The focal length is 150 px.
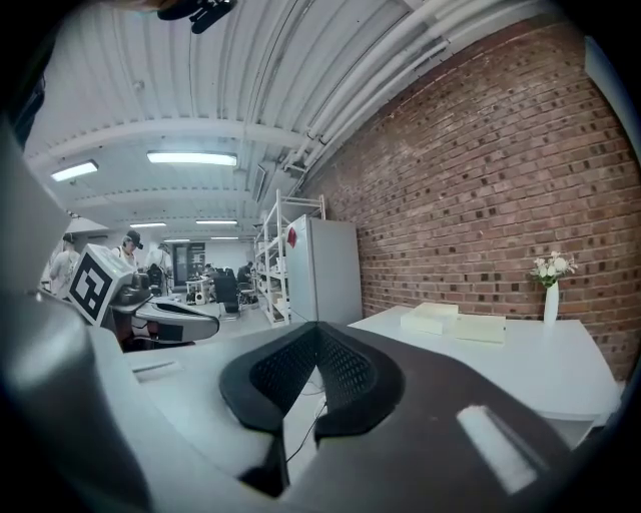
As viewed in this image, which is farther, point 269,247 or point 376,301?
point 269,247

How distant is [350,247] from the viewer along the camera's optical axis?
1.383 m

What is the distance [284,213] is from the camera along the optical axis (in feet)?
6.622

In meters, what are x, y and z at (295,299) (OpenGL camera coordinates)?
(-0.221, -0.453, -1.375)

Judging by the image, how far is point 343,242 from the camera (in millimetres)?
1339

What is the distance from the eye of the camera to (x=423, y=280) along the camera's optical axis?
942 mm

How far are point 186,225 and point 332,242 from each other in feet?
16.913

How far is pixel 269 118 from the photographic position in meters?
1.518

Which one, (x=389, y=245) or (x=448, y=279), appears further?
(x=389, y=245)

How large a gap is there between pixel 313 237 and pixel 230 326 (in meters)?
2.640

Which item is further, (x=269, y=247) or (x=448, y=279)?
(x=269, y=247)

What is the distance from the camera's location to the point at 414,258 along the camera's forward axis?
1.005m

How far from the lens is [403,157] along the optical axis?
101.4cm

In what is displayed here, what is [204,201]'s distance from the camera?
3.322 metres

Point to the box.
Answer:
(429, 317)

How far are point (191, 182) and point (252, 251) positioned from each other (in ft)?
9.269

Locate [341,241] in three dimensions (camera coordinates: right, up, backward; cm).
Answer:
(19.1, 7.9, -132.9)

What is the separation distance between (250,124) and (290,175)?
3.267 ft
